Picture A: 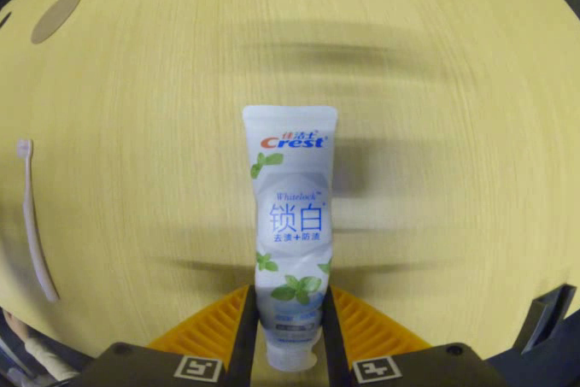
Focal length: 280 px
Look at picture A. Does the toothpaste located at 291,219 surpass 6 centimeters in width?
No
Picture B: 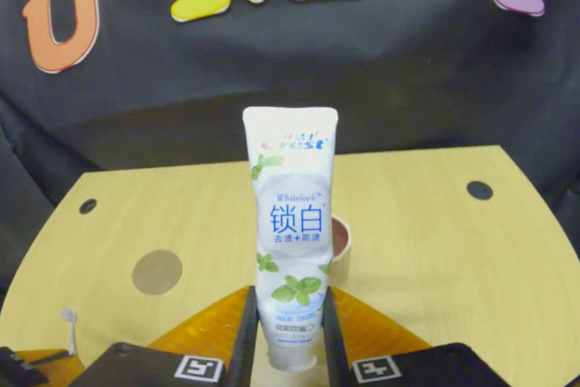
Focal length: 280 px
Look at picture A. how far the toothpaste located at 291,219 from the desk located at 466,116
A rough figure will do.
12 centimeters
